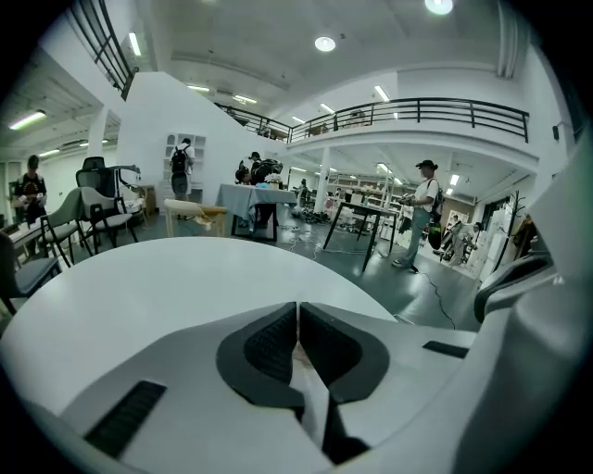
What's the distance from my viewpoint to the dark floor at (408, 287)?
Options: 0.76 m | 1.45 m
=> 1.45 m
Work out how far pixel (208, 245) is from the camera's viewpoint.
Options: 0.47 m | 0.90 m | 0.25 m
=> 0.25 m
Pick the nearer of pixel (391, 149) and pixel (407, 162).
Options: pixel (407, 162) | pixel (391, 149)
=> pixel (391, 149)
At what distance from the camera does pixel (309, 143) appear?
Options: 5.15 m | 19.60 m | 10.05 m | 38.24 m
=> 5.15 m
